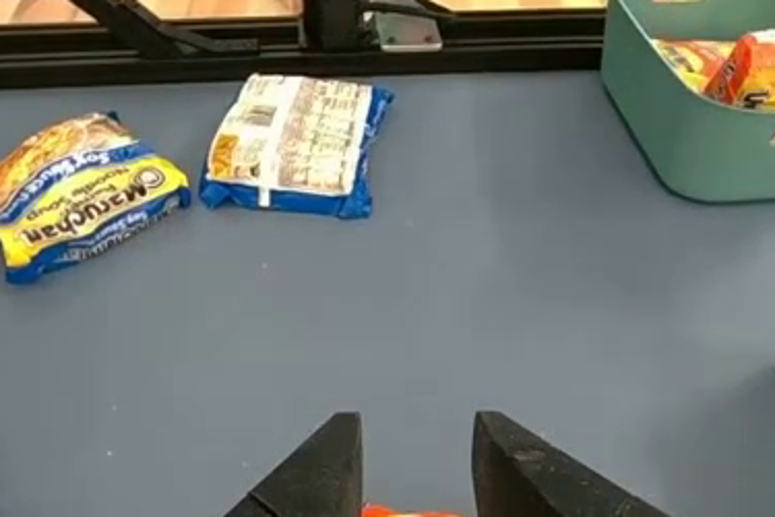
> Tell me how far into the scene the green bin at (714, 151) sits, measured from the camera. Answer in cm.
41.0 cm from the camera.
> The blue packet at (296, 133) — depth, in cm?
Approximately 44.9 cm.
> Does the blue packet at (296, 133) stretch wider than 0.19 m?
nope
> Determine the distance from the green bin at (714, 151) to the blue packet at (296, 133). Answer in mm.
They're about 263 mm apart.
